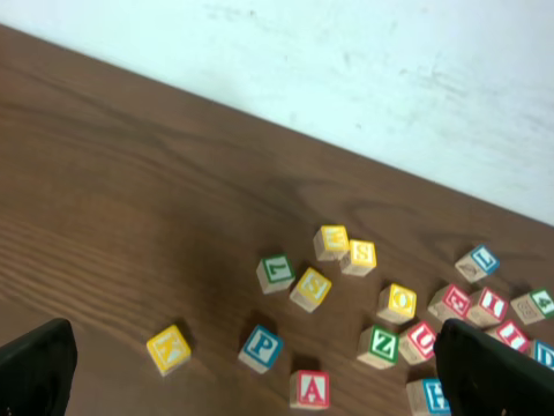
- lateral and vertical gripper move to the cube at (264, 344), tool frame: right by 0.4 inches, down by 7.9 inches
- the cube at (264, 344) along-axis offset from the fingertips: 7.5 inches
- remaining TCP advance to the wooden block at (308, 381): 6.6 inches
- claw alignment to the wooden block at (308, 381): right by 2.0 inches, down by 8.8 inches
